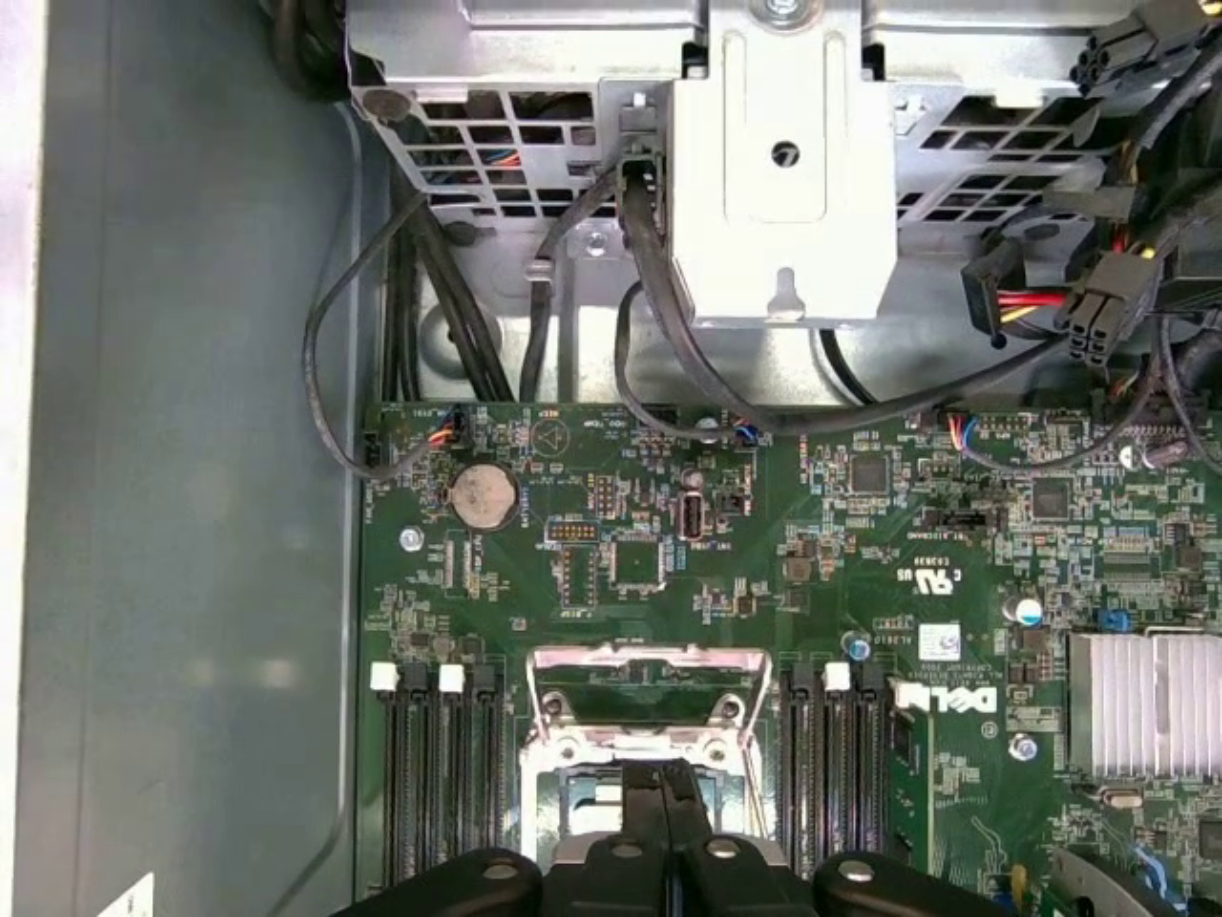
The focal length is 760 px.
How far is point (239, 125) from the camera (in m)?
0.169
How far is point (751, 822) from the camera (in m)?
0.234
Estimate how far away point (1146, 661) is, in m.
0.229
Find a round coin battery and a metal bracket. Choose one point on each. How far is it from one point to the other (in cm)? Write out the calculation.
Round coin battery: pixel (482, 493), depth ≈ 23.7 cm
Metal bracket: pixel (783, 172), depth ≈ 16.2 cm
Difference in the image plane ≈ 10.6 cm
Depth difference = 23.7 − 16.2 = 7.5 cm
Distance = √(difference in the image plane² + depth difference²) = √(10.6² + 7.5²) = 13.0 cm
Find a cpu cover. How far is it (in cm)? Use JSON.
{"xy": [592, 658], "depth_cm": 24.0}
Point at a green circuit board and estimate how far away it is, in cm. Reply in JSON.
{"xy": [764, 554], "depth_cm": 24.1}
